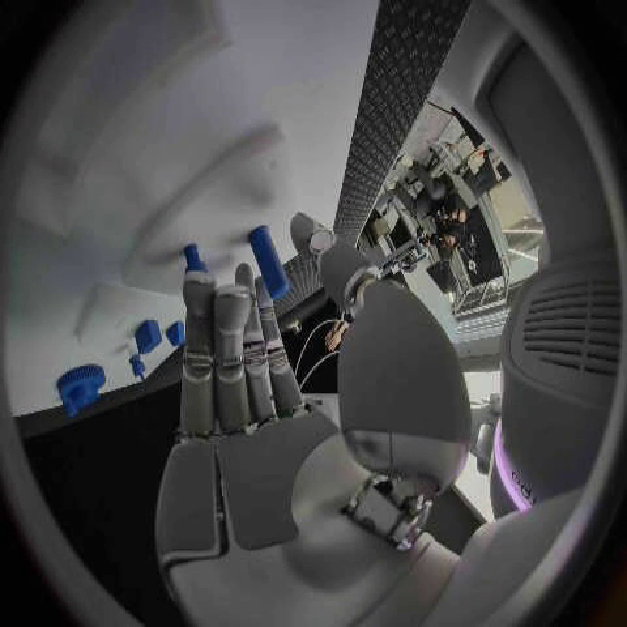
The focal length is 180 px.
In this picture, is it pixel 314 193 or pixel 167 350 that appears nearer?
pixel 314 193

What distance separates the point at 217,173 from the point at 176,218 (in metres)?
0.028

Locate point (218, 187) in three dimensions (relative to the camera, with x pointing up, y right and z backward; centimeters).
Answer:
(5.1, -4.6, -7.3)

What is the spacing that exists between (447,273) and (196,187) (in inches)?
129.41

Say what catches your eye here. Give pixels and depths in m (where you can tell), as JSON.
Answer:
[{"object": "blue peg", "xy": [268, 261], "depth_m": 0.120}, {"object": "board", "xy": [157, 131]}]

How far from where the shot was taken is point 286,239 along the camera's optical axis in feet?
0.565

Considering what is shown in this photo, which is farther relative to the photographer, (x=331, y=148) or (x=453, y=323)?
(x=453, y=323)

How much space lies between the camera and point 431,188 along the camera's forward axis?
1.627 m

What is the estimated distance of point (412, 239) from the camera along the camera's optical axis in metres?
1.113

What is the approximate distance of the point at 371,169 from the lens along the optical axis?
15.6cm

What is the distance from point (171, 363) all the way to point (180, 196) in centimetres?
31.7

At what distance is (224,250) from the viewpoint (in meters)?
0.118

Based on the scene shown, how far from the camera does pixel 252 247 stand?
12.2 cm

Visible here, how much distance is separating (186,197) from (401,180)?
104.16 inches

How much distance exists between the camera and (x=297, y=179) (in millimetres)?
107

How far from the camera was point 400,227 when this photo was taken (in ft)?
3.970

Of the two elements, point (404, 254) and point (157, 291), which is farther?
point (404, 254)

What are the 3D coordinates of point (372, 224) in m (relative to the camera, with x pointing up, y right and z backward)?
(0.498, 0.446, -1.125)
